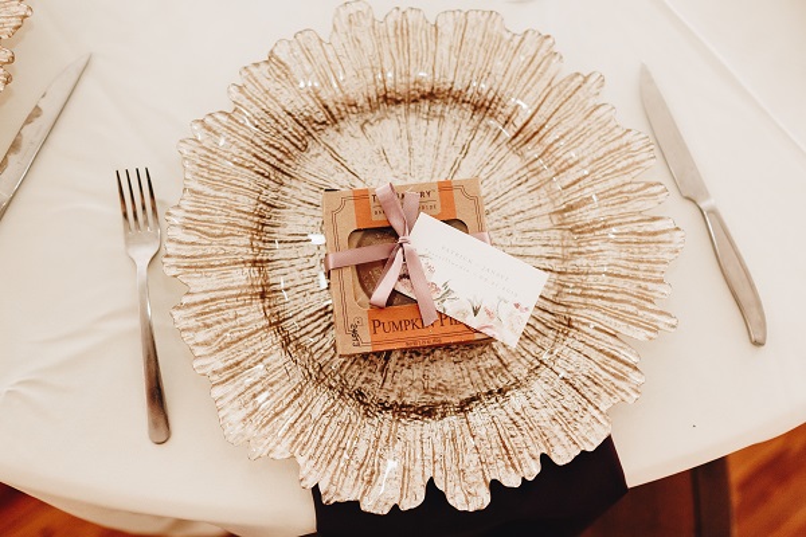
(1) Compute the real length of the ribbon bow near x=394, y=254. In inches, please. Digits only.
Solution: 3.7
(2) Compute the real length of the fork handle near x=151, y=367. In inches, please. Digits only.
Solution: 4.5
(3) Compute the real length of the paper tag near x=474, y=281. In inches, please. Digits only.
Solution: 3.8
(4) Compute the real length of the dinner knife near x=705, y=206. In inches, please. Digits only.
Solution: 8.5
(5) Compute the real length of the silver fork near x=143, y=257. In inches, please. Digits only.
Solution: 7.2
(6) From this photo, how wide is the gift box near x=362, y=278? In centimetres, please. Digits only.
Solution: 11.4
